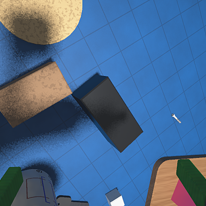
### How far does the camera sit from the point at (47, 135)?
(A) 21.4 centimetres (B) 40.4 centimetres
(A) 21.4 centimetres

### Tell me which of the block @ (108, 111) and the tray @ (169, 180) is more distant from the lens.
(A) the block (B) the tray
(B) the tray

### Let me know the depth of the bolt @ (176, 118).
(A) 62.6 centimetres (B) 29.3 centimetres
(B) 29.3 centimetres

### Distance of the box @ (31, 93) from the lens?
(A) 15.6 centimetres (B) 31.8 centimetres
(A) 15.6 centimetres

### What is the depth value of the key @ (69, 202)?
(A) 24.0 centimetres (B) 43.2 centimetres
(A) 24.0 centimetres

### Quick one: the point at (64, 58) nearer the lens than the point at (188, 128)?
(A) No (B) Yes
(B) Yes

